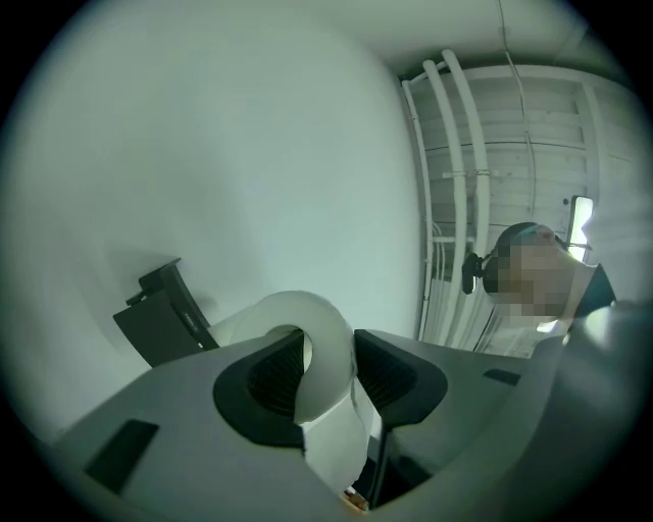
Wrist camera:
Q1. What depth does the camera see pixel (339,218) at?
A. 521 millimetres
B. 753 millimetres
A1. A

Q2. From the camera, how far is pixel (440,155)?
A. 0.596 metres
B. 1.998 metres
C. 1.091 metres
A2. C

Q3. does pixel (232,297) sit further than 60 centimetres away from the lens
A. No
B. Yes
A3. A

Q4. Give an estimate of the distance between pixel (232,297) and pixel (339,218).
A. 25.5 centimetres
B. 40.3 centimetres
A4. B

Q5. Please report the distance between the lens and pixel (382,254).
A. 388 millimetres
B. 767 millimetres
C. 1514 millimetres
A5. B

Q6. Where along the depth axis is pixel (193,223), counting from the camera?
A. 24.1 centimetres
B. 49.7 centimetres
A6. A

